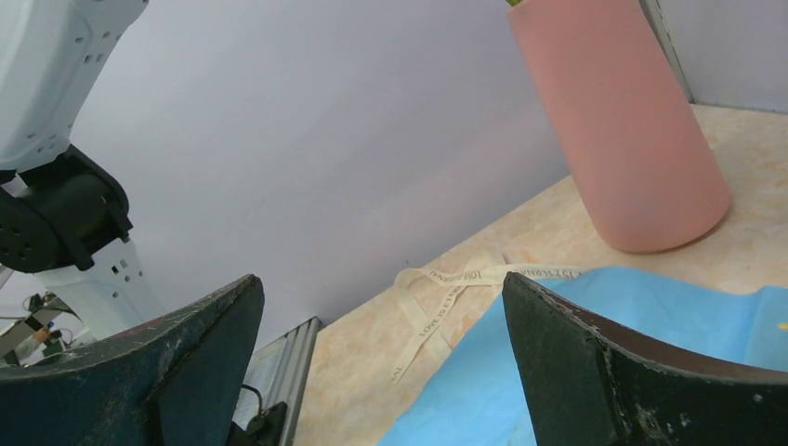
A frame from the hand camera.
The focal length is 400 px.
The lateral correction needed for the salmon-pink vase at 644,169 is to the right.
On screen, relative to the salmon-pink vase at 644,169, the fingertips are lower.
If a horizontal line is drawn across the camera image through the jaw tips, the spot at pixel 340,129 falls above it.
